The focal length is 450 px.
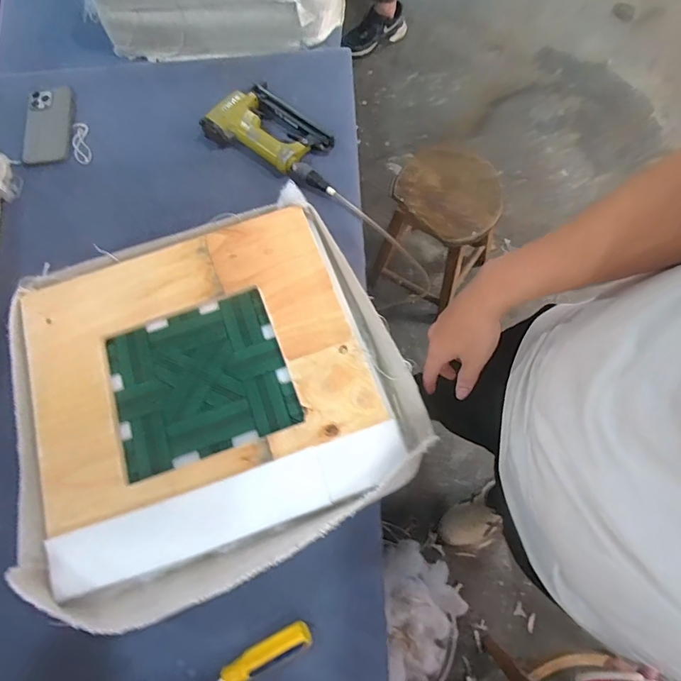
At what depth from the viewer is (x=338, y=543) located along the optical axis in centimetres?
62.6

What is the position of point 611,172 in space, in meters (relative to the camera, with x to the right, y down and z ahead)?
(1.021, -0.635, 1.710)

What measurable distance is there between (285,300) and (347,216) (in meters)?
0.221

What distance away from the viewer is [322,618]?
1.908 feet

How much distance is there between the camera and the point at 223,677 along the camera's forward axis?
1.826 feet

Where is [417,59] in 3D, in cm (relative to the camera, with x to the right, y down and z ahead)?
(32.5, -118.6, 191.7)

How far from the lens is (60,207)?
0.801 m

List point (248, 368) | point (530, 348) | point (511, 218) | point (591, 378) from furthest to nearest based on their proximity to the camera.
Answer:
point (511, 218), point (248, 368), point (530, 348), point (591, 378)

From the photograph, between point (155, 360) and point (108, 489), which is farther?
point (155, 360)

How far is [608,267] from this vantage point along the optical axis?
42.3 centimetres

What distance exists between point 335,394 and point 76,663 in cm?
48.7

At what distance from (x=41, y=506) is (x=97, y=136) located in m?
0.659

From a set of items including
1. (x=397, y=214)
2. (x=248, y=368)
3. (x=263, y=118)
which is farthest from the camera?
(x=397, y=214)

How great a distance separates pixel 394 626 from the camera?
0.948 metres

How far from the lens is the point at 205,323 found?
2.118 ft

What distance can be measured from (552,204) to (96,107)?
1516 millimetres

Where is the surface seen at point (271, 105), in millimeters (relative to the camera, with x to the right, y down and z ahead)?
(-124, -421, 812)

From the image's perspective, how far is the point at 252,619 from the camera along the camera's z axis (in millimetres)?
580

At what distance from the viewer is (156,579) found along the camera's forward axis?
21.17 inches

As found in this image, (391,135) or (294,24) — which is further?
(391,135)

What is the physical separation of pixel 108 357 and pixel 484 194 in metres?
0.963

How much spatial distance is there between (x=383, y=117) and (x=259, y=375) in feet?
5.179

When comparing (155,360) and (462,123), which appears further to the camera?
(462,123)
